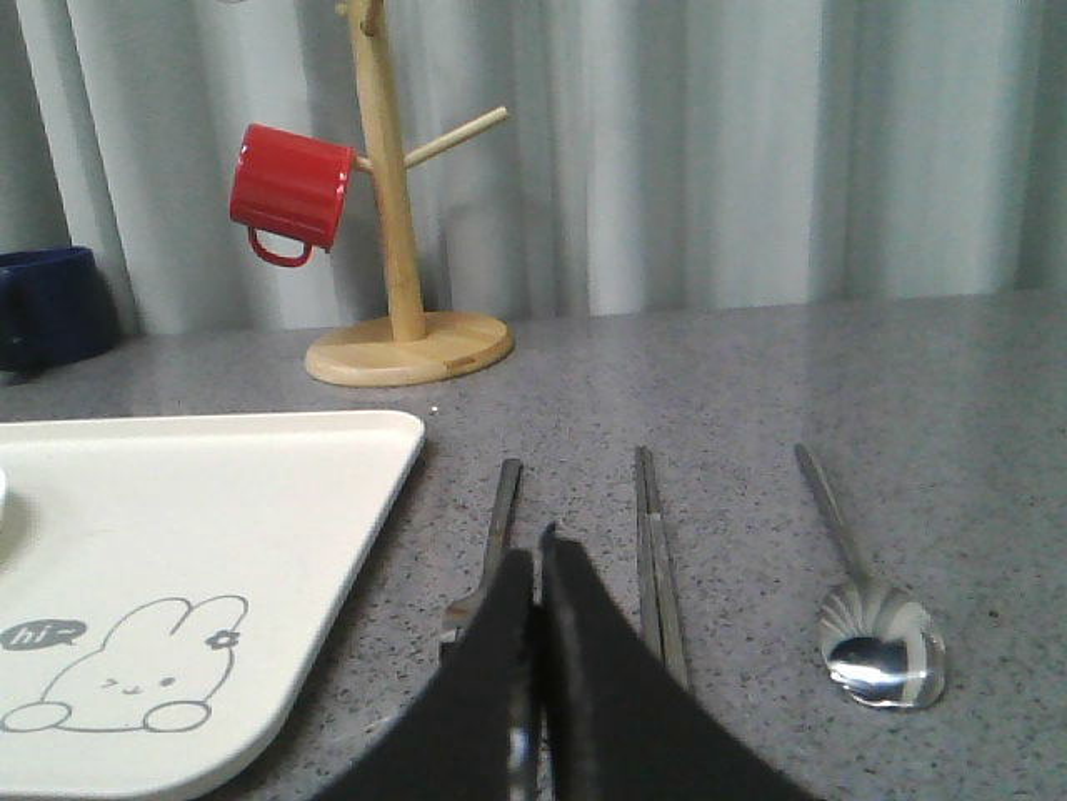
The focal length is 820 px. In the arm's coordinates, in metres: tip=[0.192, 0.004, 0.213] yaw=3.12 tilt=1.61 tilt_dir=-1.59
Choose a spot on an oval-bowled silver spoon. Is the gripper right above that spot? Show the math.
Oval-bowled silver spoon: at (876, 626)
Spot straight below the gripper: below the image
Error right in the image ≈ 0.098 m
Error up in the image ≈ 0.125 m
Image right, in the arm's axes = (cos(yaw), sin(yaw)) = (cos(3.12), sin(3.12)) = (-1.000, 0.022)
Image up, in the arm's axes = (-sin(yaw), cos(yaw)) = (-0.022, -1.000)
Move = error right × image right + error up × image up = 0.098 × (-1.000, 0.022) + 0.125 × (-0.022, -1.000) = (-0.101, -0.123) m
Goal = tip + move = (0.192, 0.004) + (-0.101, -0.123) = (0.091, -0.119) m
Distance to move = √((-0.101)² + (-0.123)²) = 0.159 m
Lined up (within 0.02 m)? 0.159 ≥ 0.02, so no
